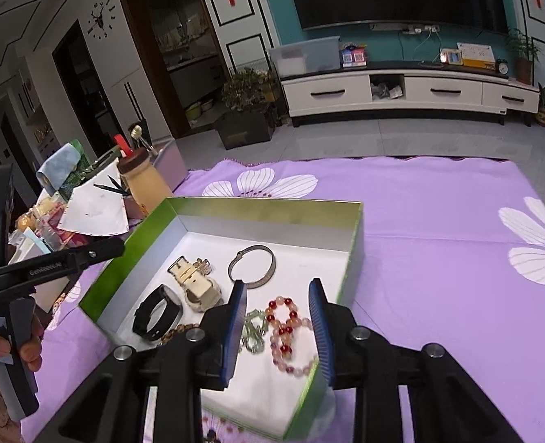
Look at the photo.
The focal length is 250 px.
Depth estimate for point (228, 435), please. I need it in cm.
Depth: 15.7 cm.
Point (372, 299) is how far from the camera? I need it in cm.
Close to 22.5 cm.
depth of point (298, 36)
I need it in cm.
Maybe 153.6 cm.
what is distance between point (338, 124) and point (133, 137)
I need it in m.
Around 1.541 m, point to point.
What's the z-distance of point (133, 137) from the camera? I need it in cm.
39.5 cm from the camera.
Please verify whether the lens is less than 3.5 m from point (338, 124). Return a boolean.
true
